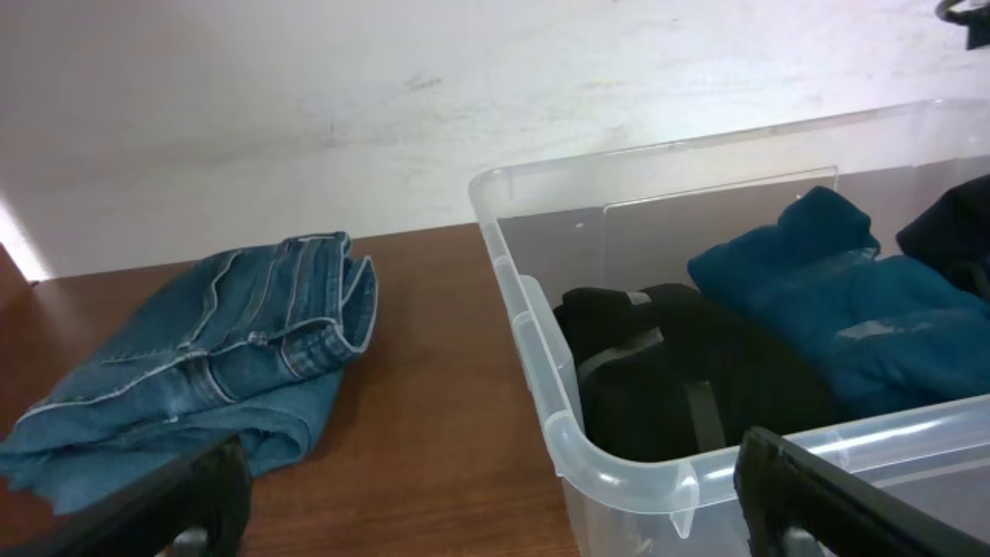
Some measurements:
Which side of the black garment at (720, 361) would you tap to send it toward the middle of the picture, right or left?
right
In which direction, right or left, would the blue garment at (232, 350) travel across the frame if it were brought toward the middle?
right
